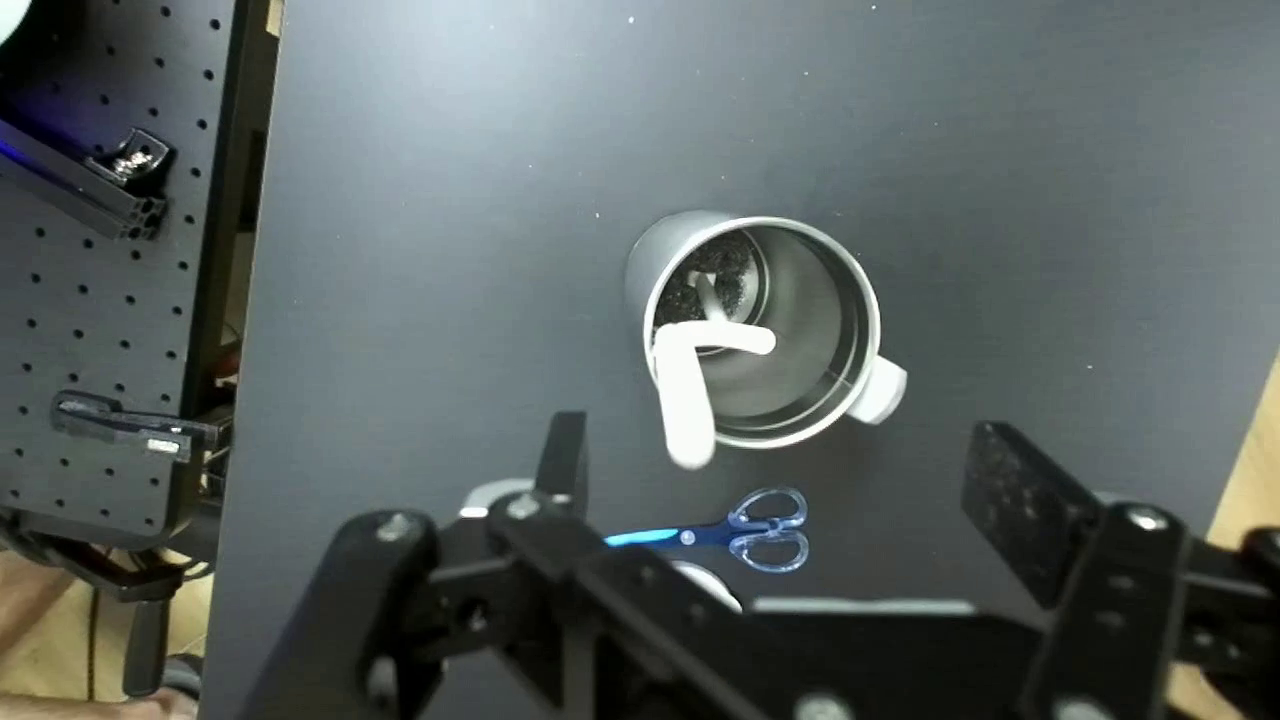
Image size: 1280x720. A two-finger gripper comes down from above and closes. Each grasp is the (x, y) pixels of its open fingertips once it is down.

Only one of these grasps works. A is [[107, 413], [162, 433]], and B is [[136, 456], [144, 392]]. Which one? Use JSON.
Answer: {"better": "B", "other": "too_narrow"}

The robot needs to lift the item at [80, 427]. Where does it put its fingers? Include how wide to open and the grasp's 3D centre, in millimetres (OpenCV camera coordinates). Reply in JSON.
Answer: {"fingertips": [[132, 449], [137, 396]], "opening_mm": 37, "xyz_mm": [-335, 39, 483]}

